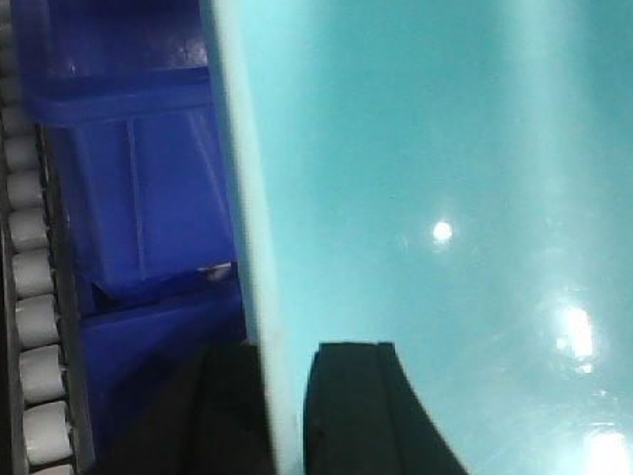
Prompt: Give the depth of the surface at (577, 165) relative to the camera. Answer in a sentence.
Response: The distance between the lens and the surface at (577, 165) is 22.8 cm.

Prompt: Which one is deeper in the image, the blue bin at pixel (480, 236) or the roller track at pixel (34, 306)? Answer in a sentence.
Response: Of the roller track at pixel (34, 306) and the blue bin at pixel (480, 236), the one sitting further away is the roller track.

Prompt: Estimate the camera's range to the surface at (300, 145). Answer in a sentence.
Response: The z-distance from the camera to the surface at (300, 145) is 21.3 cm.

Prompt: Depth reading at the surface at (102, 200)? Answer in a sentence.
Response: Relative to the camera, the surface at (102, 200) sits at a depth of 37.4 cm.

Prompt: From the roller track at pixel (34, 306), how far is the blue bin at pixel (480, 236)? Answer in a sentence.
Response: The distance of the roller track at pixel (34, 306) from the blue bin at pixel (480, 236) is about 31.5 cm.

Prompt: Give the depth of the surface at (283, 122) relative to the camera. Answer in a sentence.
Response: The z-distance from the camera to the surface at (283, 122) is 21.2 cm.

Prompt: How far back from the lens is the surface at (19, 426)? Answer in a sentence.
Response: The surface at (19, 426) lies at roughly 39.3 cm from the camera.

